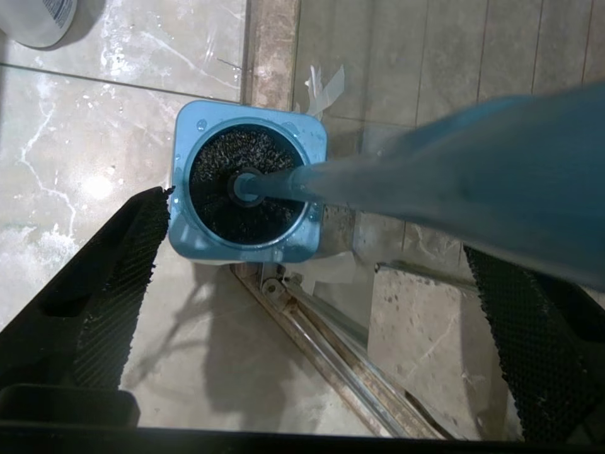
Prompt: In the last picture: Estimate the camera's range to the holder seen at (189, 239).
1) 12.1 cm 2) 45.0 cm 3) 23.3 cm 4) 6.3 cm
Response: 3

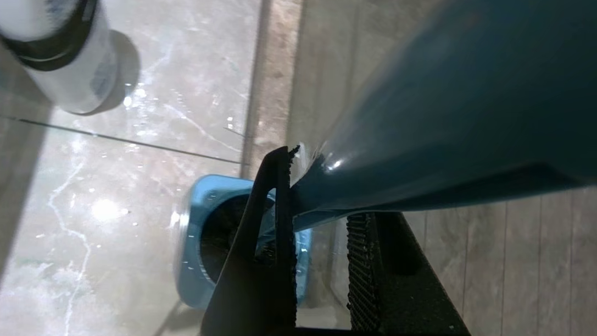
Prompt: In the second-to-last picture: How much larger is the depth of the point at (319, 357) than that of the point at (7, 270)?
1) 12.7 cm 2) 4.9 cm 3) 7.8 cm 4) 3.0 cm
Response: 3

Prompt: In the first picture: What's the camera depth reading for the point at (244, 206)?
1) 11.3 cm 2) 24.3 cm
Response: 2

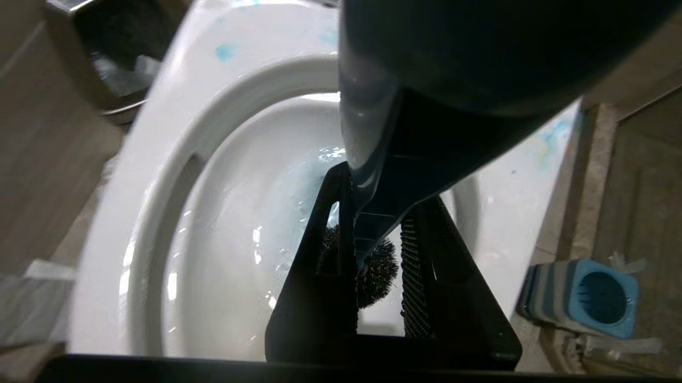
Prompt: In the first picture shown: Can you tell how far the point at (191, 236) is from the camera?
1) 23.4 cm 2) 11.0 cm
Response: 1

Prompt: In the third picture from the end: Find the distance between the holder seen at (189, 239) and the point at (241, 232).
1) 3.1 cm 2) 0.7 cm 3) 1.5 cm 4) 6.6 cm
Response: 1

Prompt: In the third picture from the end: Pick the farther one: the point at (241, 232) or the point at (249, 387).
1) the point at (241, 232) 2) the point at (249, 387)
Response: 2

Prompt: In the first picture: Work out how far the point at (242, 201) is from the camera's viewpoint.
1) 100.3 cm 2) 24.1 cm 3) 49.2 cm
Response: 2

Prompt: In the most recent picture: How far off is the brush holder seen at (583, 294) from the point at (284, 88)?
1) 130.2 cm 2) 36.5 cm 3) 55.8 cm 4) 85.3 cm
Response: 3

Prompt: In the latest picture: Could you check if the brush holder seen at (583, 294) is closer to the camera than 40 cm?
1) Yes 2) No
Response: 2

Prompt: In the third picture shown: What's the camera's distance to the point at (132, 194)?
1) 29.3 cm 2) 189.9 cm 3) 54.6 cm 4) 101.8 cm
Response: 1

